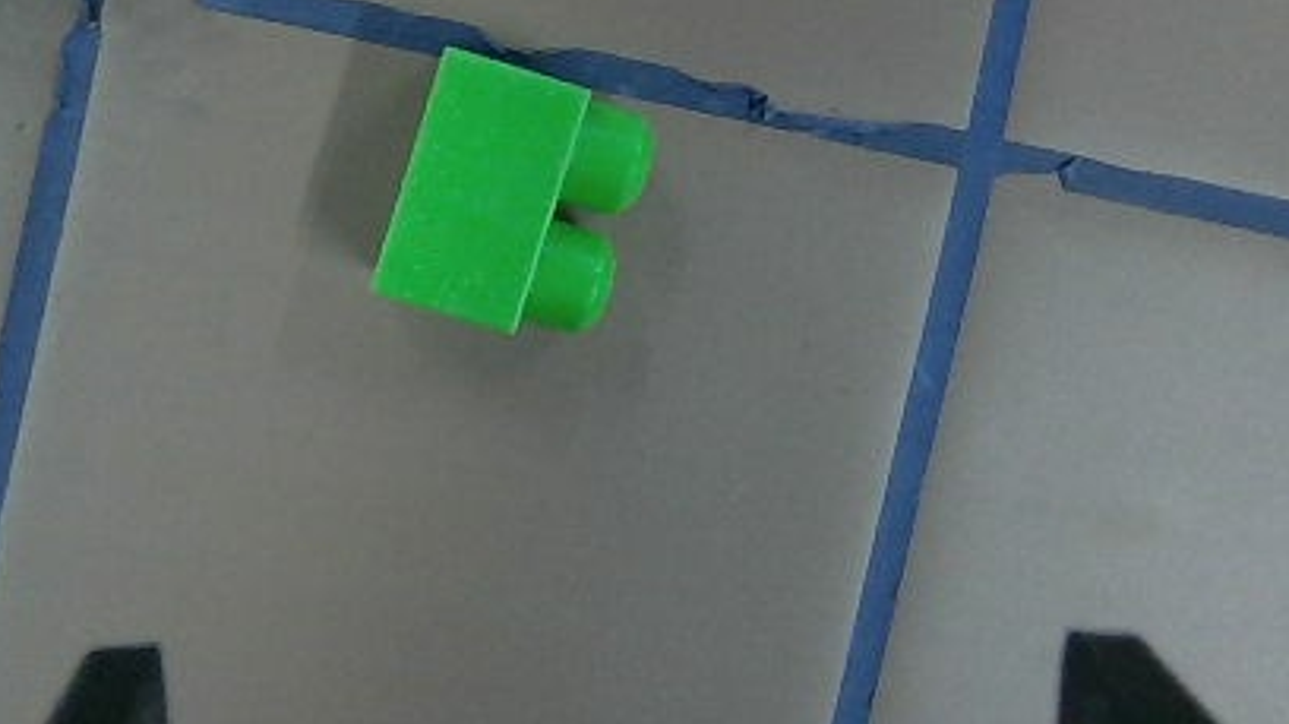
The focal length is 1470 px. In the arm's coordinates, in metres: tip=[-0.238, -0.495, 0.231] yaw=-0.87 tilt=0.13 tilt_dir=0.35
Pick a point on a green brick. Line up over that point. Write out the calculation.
Green brick: pixel (507, 194)
Going straight down, the gripper lands at: (505, 376)
Offset right in the image ≈ -0.001 m
Offset up in the image ≈ 0.049 m
Image right, in the arm's axes = (cos(yaw), sin(yaw)) = (cos(-0.87), sin(-0.87)) = (0.645, -0.764)
Image up, in the arm's axes = (-sin(yaw), cos(yaw)) = (0.764, 0.645)
Move = offset right * image right + offset up * image up = -0.001 * (0.645, -0.764) + 0.049 * (0.764, 0.645) = (0.037, 0.032) m
Goal = tip + move = (-0.238, -0.495) + (0.037, 0.032) = (-0.201, -0.463) m
Distance to move = sqrt(0.037^2 + 0.032^2) = 0.049 m
Lined up before moving (within 0.02 m)? 0.049 >= 0.02, so no
